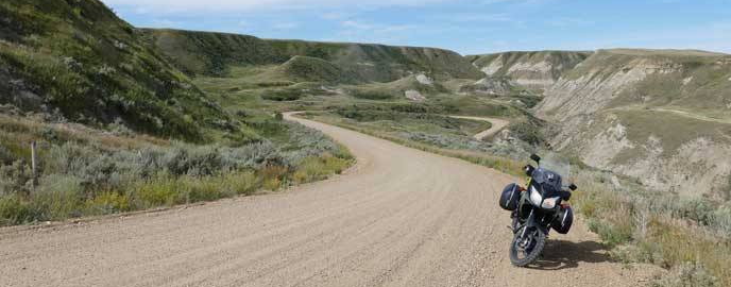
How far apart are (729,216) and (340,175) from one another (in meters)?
11.4

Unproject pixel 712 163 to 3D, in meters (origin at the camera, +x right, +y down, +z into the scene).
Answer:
(40.62, 2.31, 55.41)

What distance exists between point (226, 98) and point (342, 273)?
72100mm

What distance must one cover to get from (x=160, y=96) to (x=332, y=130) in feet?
75.5

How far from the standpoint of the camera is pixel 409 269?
6.45 m

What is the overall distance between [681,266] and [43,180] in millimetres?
11358

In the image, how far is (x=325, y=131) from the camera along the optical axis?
45.0m

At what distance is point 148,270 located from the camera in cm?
546

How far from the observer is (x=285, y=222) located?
859 centimetres

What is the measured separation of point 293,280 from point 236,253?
1.23 metres

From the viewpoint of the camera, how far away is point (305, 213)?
9613mm

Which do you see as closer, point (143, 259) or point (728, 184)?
point (143, 259)

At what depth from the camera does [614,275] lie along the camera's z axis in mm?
6895

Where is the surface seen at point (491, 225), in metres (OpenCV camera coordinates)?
(2.62, 1.71, 9.73)

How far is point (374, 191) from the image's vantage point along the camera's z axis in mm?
13271

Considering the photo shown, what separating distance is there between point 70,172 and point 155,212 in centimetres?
284

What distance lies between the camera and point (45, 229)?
7010mm

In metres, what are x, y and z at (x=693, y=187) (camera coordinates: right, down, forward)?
(37.92, 5.11, 54.67)

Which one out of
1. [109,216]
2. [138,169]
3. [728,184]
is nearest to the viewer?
[109,216]

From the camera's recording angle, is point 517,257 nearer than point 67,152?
Yes

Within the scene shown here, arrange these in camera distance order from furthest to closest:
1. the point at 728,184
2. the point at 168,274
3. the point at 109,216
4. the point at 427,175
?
the point at 728,184 > the point at 427,175 > the point at 109,216 > the point at 168,274

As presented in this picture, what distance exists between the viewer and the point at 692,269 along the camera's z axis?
6.23 meters

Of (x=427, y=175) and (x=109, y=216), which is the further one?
(x=427, y=175)
